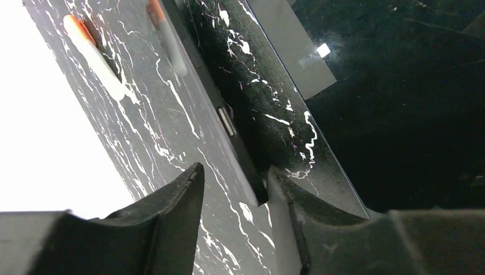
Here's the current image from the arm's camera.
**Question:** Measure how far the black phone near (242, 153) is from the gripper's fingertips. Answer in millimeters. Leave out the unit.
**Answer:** 15

